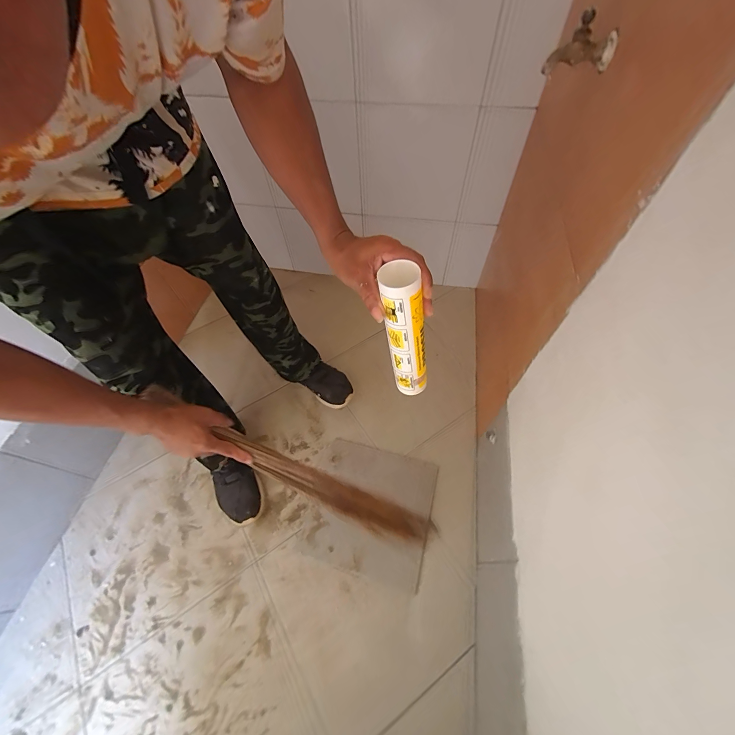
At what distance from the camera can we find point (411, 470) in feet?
3.062

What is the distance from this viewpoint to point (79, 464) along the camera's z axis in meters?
0.940

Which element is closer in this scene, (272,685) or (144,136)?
(144,136)

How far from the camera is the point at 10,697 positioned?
0.738 m

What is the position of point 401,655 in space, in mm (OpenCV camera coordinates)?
(79, 662, 739)

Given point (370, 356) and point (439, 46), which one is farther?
point (370, 356)

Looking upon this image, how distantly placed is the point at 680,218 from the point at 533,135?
68.8 cm

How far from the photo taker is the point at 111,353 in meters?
0.551

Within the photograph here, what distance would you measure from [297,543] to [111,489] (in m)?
0.604

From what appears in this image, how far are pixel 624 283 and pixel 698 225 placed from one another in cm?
8.6

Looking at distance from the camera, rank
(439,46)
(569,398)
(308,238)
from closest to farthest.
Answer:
(569,398) → (439,46) → (308,238)

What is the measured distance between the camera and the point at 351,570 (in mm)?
815

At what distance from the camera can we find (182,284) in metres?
1.134

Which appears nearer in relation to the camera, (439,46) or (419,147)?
(439,46)

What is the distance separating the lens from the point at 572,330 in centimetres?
46.1

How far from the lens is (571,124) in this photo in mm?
565

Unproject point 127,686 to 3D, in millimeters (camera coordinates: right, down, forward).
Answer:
(-544, 723, 727)

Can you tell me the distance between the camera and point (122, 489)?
3.165ft

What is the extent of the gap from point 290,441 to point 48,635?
2.376 ft

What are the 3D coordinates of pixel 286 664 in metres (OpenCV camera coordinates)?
(-0.185, 0.676, 0.730)

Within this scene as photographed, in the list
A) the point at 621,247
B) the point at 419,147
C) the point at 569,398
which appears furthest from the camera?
the point at 419,147

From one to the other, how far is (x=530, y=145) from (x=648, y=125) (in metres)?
0.580

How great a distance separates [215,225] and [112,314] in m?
0.234
